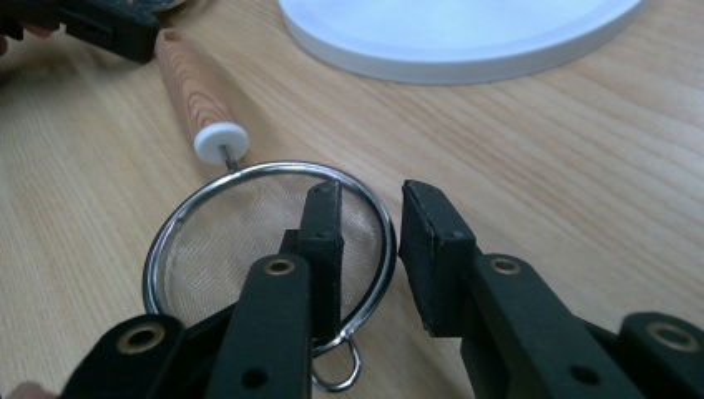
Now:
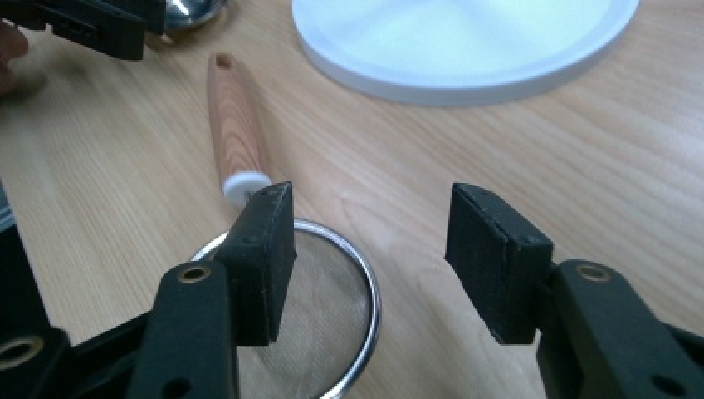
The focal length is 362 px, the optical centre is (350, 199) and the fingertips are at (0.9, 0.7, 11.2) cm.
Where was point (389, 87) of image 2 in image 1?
[382, 64]
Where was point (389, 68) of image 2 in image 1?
[383, 44]
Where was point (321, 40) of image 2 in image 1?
[306, 17]
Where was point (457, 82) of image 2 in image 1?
[461, 55]
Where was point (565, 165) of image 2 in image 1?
[592, 146]
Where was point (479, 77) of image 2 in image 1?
[486, 49]
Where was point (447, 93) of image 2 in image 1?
[448, 69]
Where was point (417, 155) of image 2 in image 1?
[416, 140]
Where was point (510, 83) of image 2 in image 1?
[521, 55]
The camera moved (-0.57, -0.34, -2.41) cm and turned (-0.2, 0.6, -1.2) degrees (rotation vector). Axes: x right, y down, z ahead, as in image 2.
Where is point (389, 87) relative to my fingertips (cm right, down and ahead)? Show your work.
Same point in image 1: (382, 64)
Lens distortion: small
With the camera's turn undone = (382, 64) rotated by (0.2, -0.6, 1.2) degrees = (381, 63)
Parallax in y = 63 − 87 = -24 px
Pixels from centre = 63 − 199 = -136 px
Depth = (focal length × move down − pixels from centre × move ahead) ÷ parallax = (362 × (-0.34) − (-136) × (-2.41)) ÷ (-24) = (-123.08 − 327.76) ÷ (-24) = -450.84 ÷ (-24) = 18.8 cm
Right of the camera = (x − centre x) × depth ÷ focal length = (389 − 350) × 18.8 ÷ 362 = 2.0 cm
Down from the camera = (y − centre y) × depth ÷ focal length = (87 − 199) × 18.8 ÷ 362 = -5.8 cm
Offset = (right, down, depth) − fingertips = (2.0, -5.8, 18.8) − (0.9, 0.7, 11.2) = (1.1, -6.5, 7.6) cm
Would closing now pinch that exact spot? no
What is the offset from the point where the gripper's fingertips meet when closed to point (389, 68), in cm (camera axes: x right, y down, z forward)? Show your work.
Same point in image 1: (383, 44)
Lens distortion: small
With the camera's turn undone = (383, 44) rotated by (0.2, -0.6, 1.2) degrees = (382, 43)
Parallax in y = 43 − 68 = -25 px
Pixels from centre = 43 − 199 = -156 px
Depth = (focal length × move down − pixels from centre × move ahead) ÷ parallax = (362 × (-0.34) − (-156) × (-2.41)) ÷ (-25) = (-123.08 − 375.96) ÷ (-25) = -499.04 ÷ (-25) = 20.0 cm
Right of the camera = (x − centre x) × depth ÷ focal length = (389 − 350) × 20.0 ÷ 362 = 2.2 cm
Down from the camera = (y − centre y) × depth ÷ focal length = (68 − 199) × 20.0 ÷ 362 = -7.2 cm
Offset = (right, down, depth) − fingertips = (2.2, -7.2, 20.0) − (0.9, 0.7, 11.2) = (1.3, -7.9, 8.8) cm
Would closing now pinch that exact spot? no
